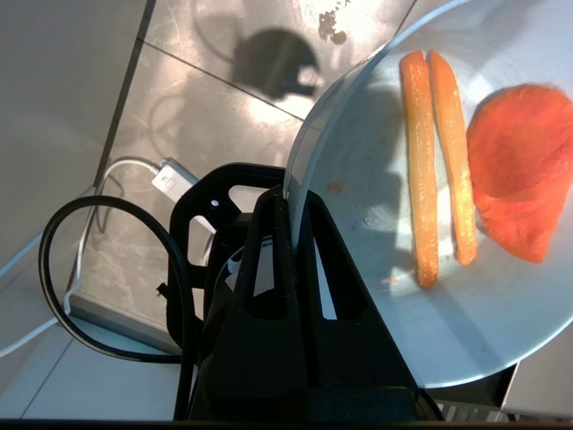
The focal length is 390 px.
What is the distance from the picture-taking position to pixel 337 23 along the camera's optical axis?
0.631 m

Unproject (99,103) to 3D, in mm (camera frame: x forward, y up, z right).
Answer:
(565, 167, -281)

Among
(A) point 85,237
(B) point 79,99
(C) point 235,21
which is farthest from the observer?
(A) point 85,237

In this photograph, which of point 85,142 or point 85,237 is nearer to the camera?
point 85,142

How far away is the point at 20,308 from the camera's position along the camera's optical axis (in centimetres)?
55.8

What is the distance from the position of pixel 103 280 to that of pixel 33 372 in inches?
9.30

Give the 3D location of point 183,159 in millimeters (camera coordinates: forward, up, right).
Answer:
(736, 107, -198)

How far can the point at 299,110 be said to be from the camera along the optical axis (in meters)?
0.697

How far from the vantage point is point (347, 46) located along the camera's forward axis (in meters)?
0.647

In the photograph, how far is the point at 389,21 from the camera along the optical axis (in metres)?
0.630

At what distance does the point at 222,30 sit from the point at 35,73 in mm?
346

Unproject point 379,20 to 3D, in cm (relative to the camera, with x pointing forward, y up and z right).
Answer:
(62.9, 30.6, 14.5)

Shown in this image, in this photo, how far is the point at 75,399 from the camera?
2.280 feet

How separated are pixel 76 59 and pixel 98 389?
0.607m

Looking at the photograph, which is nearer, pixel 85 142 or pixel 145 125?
pixel 85 142

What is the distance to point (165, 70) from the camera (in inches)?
26.07

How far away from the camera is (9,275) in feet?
1.573

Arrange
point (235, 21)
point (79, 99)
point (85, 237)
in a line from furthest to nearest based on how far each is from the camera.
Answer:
point (85, 237) → point (235, 21) → point (79, 99)

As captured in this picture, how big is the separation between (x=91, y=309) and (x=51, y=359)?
185 mm

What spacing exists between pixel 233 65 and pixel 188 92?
0.305 feet

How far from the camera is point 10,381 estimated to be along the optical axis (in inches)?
25.43

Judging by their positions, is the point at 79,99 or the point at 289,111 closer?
the point at 79,99

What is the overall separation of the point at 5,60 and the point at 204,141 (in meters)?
0.419
